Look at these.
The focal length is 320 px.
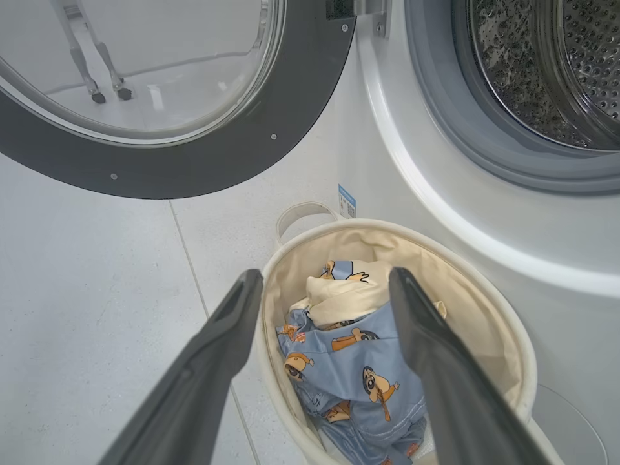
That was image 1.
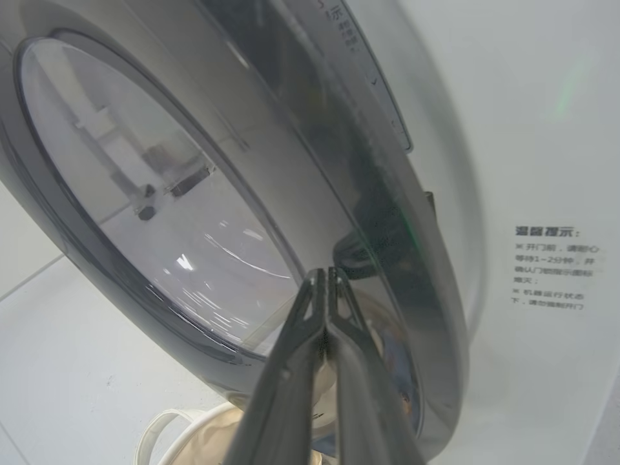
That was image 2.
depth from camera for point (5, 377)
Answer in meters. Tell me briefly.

Maybe 1.119 meters.

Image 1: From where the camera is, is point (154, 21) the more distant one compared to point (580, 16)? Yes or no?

No.

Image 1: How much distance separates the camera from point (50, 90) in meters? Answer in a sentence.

It's roughly 0.335 meters from the lens.

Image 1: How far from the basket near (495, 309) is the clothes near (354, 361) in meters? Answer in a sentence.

It comes to 0.169 meters.

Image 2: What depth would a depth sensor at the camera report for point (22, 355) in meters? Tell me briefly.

1.204 meters or so.

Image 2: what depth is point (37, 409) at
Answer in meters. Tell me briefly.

Estimated at 0.919 meters.

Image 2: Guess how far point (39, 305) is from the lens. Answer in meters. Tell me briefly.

1.523 meters, roughly.

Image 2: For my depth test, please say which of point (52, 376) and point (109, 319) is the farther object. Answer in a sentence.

Point (109, 319) lies farther out.

